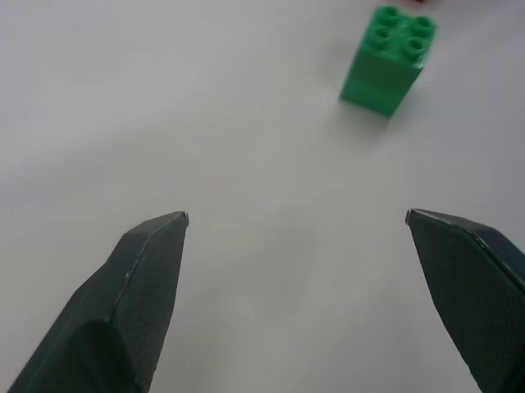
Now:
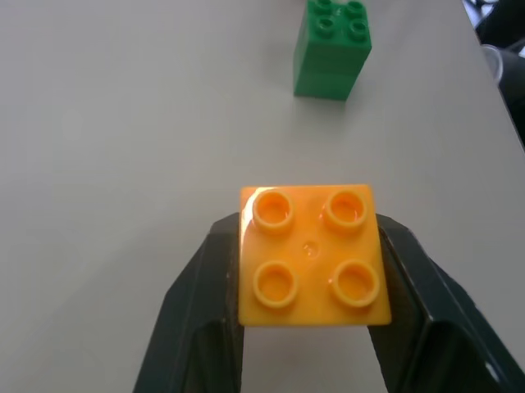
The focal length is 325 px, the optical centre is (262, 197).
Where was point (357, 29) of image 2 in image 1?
[412, 47]
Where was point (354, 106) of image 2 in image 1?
[399, 123]
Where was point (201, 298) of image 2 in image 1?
on the gripper
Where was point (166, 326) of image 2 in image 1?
on the gripper
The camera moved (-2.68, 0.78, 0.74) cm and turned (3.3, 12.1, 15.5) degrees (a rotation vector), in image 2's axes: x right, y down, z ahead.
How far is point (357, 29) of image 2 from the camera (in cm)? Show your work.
Match in image 1: (412, 47)
Lens distortion: small
Corrected for the turn = (412, 47) rotated by (-3.3, -12.1, -15.5) degrees = (295, 54)
Parallax in x = 295 − 357 = -62 px
Pixels from centre = 295 − 262 = 33 px
Depth = (focal length × move right − pixels from centre × move ahead) ÷ parallax = (325 × (-2.68) − 33 × 0.74) ÷ (-62) = (-871 − 24.42) ÷ (-62) = -895.42 ÷ (-62) = 14.4 cm
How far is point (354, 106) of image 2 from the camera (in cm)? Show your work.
Match in image 1: (399, 123)
Lens distortion: small
Corrected for the turn = (399, 123) rotated by (-3.3, -12.1, -15.5) degrees = (303, 123)
Parallax in x = 303 − 354 = -51 px
Pixels from centre = 303 − 262 = 41 px
Depth = (focal length × move right − pixels from centre × move ahead) ÷ parallax = (325 × (-2.68) − 41 × 0.74) ÷ (-51) = (-871 − 30.34) ÷ (-51) = -901.34 ÷ (-51) = 17.7 cm
